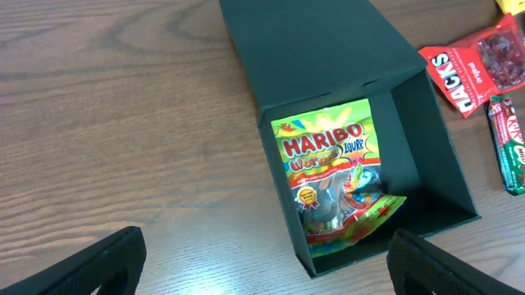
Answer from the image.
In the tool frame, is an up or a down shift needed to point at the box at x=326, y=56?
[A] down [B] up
B
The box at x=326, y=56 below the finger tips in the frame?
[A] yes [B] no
B
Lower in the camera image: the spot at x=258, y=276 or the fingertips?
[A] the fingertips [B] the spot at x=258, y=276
B
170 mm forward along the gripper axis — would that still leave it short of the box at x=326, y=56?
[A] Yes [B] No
A
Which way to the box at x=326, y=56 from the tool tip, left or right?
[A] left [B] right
B
